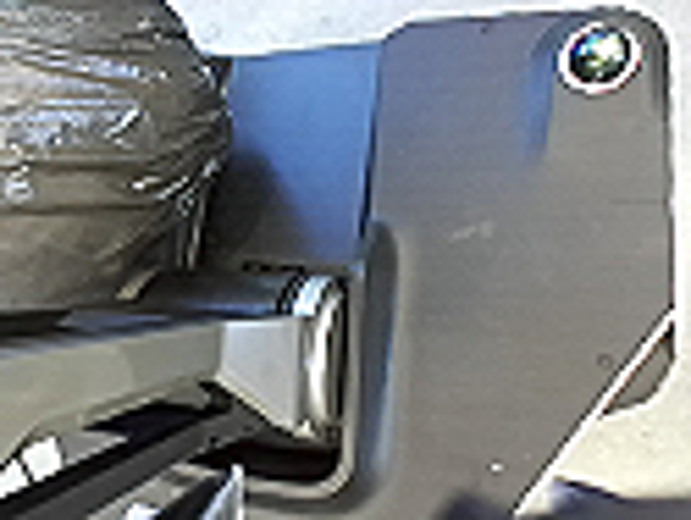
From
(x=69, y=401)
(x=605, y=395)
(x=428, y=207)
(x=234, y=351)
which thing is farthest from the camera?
(x=428, y=207)

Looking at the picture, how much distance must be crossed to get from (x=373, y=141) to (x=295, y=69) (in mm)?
116

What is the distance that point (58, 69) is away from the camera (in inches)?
11.83

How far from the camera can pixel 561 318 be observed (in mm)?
390

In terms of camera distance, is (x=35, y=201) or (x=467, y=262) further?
(x=467, y=262)

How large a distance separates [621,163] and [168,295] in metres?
0.357

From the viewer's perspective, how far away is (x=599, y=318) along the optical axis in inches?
15.10

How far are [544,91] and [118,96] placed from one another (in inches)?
12.76

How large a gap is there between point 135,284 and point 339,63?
27.4 cm

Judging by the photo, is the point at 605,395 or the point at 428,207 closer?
the point at 605,395

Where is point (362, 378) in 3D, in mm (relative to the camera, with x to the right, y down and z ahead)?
(13, 93, 391)

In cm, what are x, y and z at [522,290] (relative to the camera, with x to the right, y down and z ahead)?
(13.9, 2.4, 40.0)

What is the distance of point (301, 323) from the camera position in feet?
1.126

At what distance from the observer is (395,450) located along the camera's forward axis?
0.395m

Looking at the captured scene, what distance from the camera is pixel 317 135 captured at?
0.468 meters

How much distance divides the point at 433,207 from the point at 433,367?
0.435ft

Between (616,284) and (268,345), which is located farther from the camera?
(616,284)

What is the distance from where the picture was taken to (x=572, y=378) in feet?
1.252

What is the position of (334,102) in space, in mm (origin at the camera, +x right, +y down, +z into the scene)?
(-11, -148, 467)

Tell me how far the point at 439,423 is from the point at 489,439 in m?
0.038

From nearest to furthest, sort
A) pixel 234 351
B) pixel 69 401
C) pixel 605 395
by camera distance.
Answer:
pixel 69 401, pixel 234 351, pixel 605 395

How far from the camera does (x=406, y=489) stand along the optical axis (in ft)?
1.277

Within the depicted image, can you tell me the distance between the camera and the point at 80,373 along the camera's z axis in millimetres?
179
